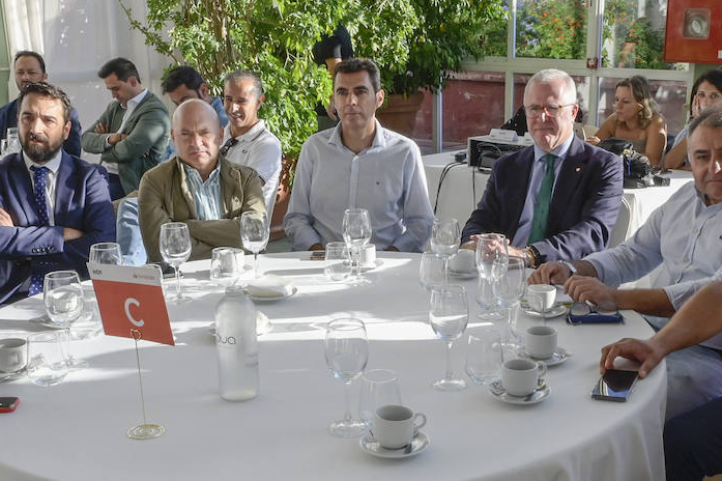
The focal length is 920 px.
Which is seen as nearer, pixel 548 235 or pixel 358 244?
pixel 358 244

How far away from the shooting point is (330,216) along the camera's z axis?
13.7 ft

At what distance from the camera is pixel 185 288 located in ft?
8.98

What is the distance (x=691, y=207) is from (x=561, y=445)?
1724mm

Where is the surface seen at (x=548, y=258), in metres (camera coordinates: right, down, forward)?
(0.69, 0.07, 3.36)

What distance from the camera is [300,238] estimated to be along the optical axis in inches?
162

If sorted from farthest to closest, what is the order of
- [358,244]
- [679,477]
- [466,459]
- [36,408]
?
[358,244]
[679,477]
[36,408]
[466,459]

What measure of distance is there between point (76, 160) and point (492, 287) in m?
2.11

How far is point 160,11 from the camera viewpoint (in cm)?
696

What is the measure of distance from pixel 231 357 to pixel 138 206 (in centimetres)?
192

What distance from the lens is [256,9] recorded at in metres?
6.85

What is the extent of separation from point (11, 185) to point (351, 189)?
138cm

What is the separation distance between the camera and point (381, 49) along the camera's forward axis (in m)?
8.02

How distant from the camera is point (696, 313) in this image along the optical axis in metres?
2.37

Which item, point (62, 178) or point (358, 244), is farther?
point (62, 178)

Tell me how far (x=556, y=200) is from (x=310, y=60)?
393 centimetres

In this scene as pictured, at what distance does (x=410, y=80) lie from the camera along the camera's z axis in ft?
29.5

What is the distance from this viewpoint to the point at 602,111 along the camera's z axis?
9.05 m

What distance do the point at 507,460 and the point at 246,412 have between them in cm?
55

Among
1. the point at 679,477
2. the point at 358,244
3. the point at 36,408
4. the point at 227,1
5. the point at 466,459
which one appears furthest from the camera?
the point at 227,1

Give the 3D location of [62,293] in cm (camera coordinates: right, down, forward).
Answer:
(-67, 12, 213)

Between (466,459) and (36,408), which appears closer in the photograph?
(466,459)

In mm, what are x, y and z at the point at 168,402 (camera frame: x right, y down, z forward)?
(-391, 332, 1882)
